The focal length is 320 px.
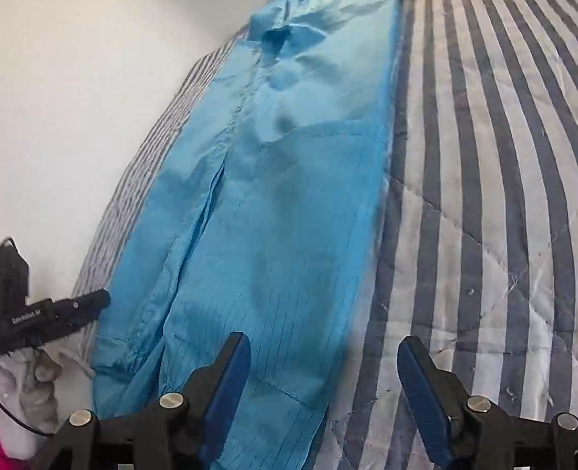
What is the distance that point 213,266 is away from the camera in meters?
0.22

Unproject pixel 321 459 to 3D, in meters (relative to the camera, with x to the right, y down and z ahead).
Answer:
(0.014, 0.108, 0.129)

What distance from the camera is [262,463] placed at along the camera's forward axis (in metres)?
0.13

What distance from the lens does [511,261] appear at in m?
0.12

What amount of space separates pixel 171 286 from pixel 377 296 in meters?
0.17

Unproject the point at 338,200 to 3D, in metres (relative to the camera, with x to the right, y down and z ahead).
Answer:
(0.027, -0.019, 0.178)

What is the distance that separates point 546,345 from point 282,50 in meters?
0.39

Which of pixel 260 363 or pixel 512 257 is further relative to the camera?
pixel 260 363

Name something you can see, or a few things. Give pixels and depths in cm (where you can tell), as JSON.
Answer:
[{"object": "white wall", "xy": [27, 73]}, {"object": "quilt", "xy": [552, 204], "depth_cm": 11.6}, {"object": "garment", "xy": [275, 215], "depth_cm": 20.3}]

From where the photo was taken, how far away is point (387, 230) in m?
0.17

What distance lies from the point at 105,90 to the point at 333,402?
715 millimetres

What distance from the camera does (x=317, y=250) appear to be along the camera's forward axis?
170 mm

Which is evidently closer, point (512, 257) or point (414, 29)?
point (512, 257)

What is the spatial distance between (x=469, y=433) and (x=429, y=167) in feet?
0.48

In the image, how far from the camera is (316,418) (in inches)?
5.28

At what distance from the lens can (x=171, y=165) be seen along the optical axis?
0.39m

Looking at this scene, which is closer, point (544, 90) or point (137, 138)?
point (544, 90)

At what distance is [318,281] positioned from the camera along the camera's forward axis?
0.16 m
